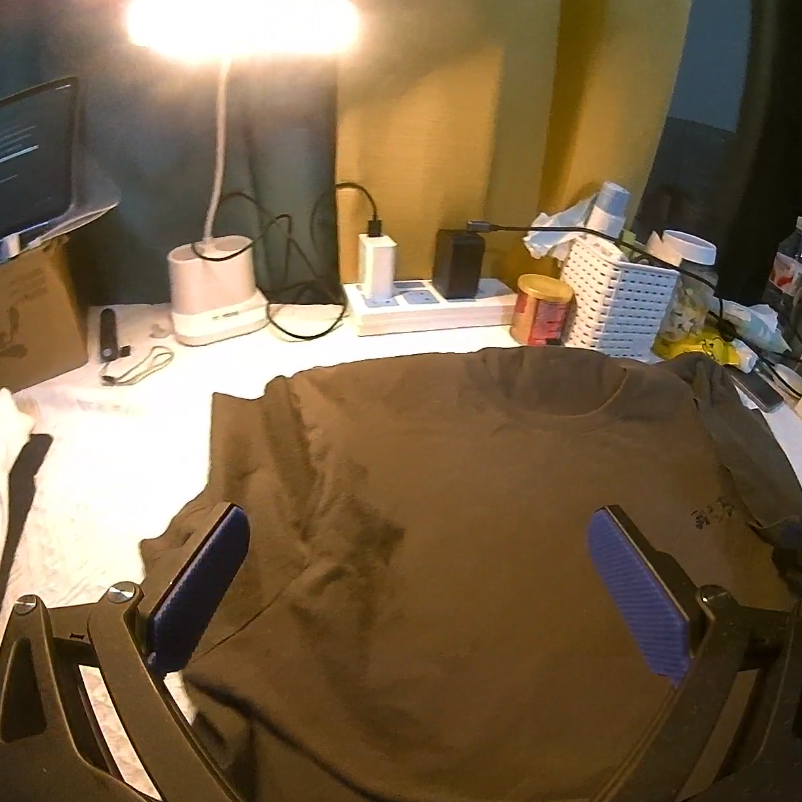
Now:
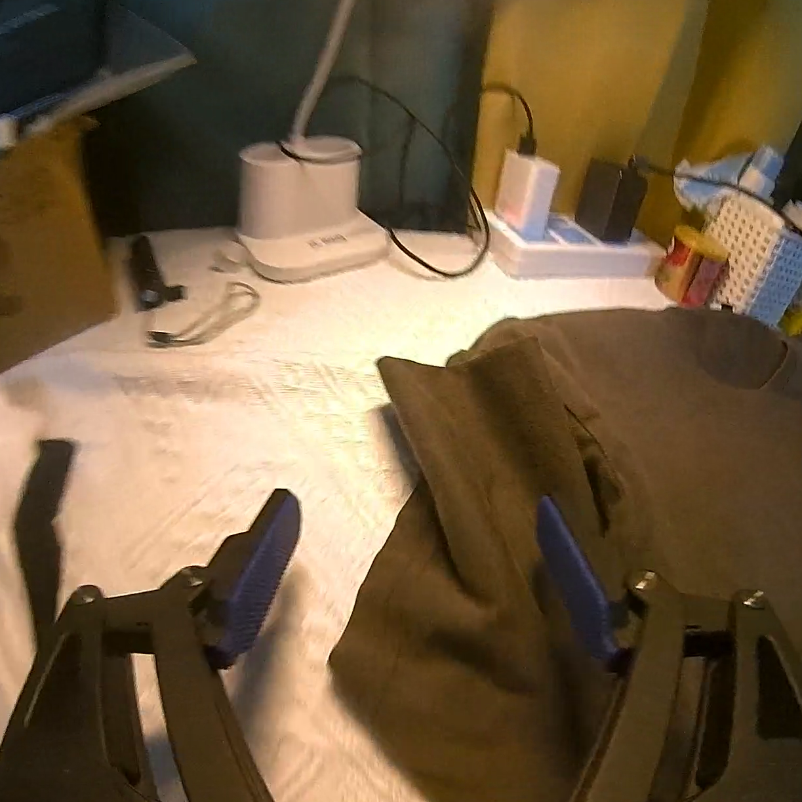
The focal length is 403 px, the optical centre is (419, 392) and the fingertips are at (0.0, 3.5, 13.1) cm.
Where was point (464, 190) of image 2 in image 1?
[334, 269]
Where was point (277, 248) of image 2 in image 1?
[191, 321]
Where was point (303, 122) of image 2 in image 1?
[210, 228]
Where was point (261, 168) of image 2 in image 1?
[179, 265]
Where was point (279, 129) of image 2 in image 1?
[196, 234]
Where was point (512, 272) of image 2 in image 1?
[357, 333]
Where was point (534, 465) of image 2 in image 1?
[285, 479]
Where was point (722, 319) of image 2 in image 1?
[543, 354]
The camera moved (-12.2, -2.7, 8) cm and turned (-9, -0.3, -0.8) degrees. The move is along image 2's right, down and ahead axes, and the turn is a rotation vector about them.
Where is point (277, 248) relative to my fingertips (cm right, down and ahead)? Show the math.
Match in image 1: (191, 321)
Lens distortion: too large to triangulate
Depth ≈ 24.9 cm
Right of the camera ≈ -9.6 cm
Down from the camera ≈ -9.8 cm
Offset = (right, down, depth) - fingertips = (-9.6, -9.8, 24.9) - (0.0, 3.5, 13.1) = (-9.6, -13.3, 11.8) cm
If I closed now, would that point be between the fingertips? no
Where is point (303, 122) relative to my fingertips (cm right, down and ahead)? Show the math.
Match in image 1: (210, 228)
Lens distortion: too large to triangulate
Depth ≈ 23.1 cm
Right of the camera ≈ -8.2 cm
Down from the camera ≈ -19.2 cm
Offset = (right, down, depth) - fingertips = (-8.2, -19.2, 23.1) - (0.0, 3.5, 13.1) = (-8.2, -22.7, 10.0) cm
If I closed now, would that point be between the fingertips? no
